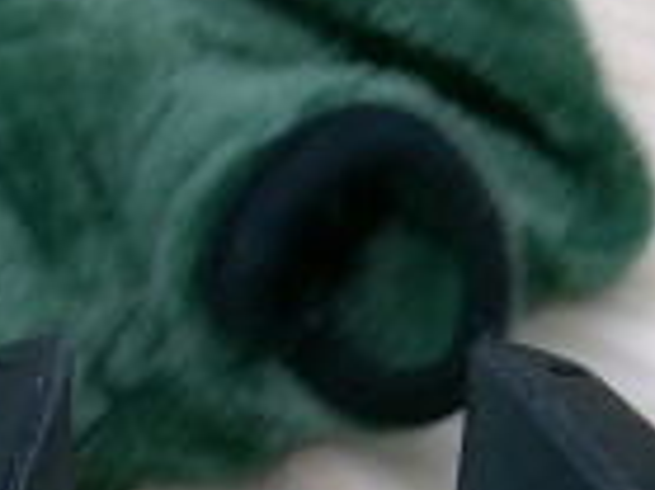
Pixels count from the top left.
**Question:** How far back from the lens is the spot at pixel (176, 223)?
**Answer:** That's 5.7 inches.

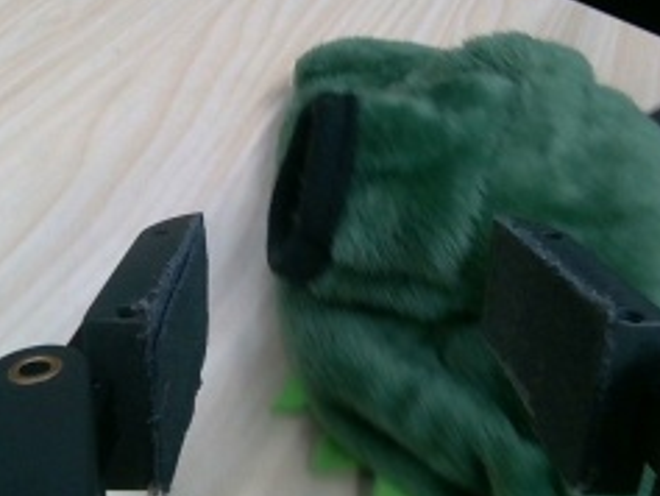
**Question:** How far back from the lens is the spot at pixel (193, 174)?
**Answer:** That's 8.7 inches.

